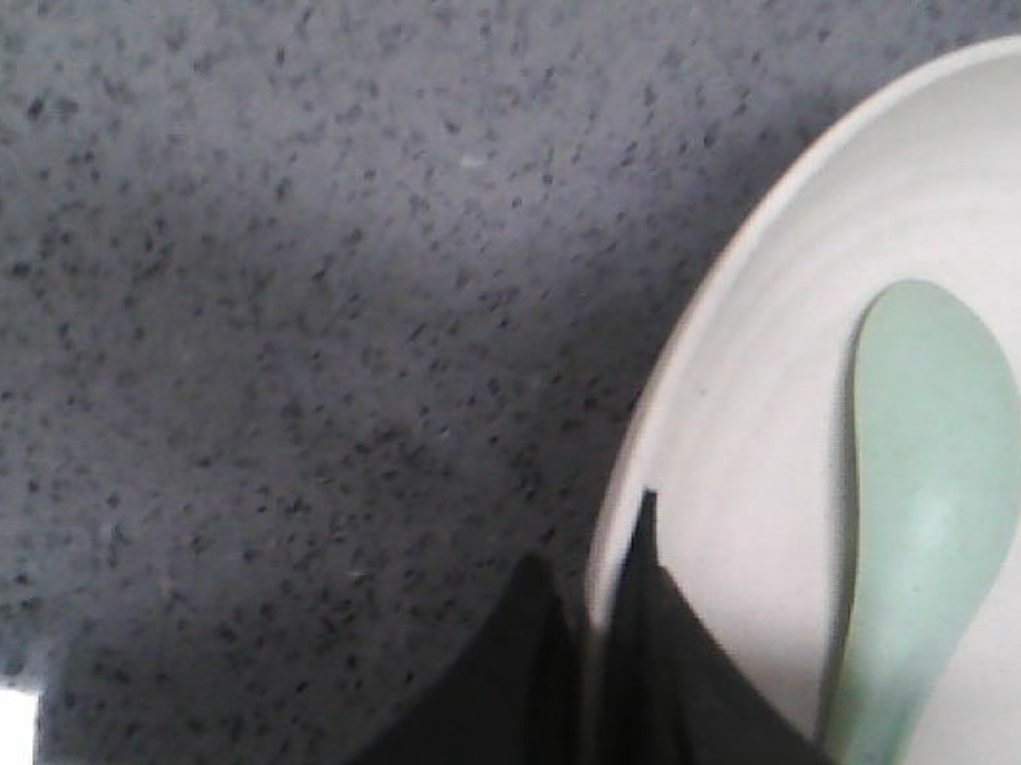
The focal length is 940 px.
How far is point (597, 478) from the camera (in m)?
0.185
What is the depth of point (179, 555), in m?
0.162
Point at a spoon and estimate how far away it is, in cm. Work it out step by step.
Location: (935, 394)
Edges: (913, 728), (949, 296)
Size in pixels = sqrt((949 - 913)**2 + (728 - 296)**2) = 433 px
True size ~ 8.6 cm
Depth = focal length * true size / size in pixels = 940 * 8.6 / 433 = 18.7 cm
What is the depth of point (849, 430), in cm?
18.5
